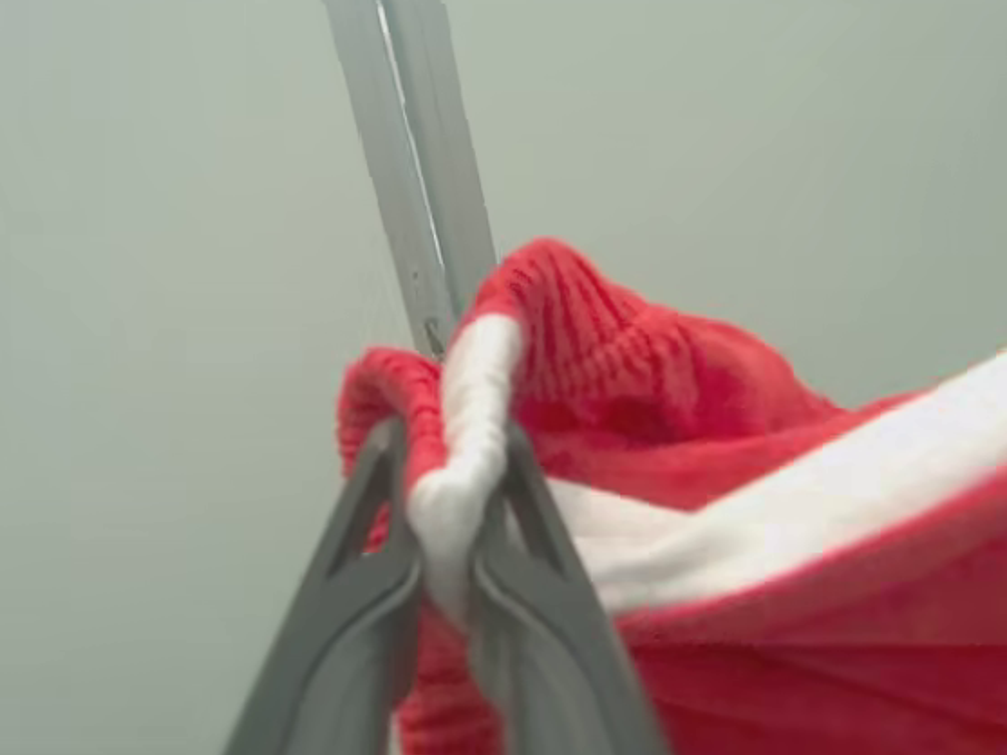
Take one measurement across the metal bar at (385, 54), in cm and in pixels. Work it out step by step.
True span ≈ 7.4 cm
Edges: (342, 66), (449, 39)
Span in the image = √((449 − 342)² + (66 − 39)²) = 110 px
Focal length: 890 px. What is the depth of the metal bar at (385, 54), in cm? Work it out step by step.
Distance from the camera = focal length × true span / span in the image = 890 × 7.4 / 110 = 59.9 cm
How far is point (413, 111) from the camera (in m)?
0.591
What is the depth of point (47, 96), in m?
0.519
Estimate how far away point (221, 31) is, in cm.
53.7
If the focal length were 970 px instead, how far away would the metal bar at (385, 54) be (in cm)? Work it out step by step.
Distance from the camera = focal length × true span / span in the image = 970 × 7.4 / 110 = 65.3 cm
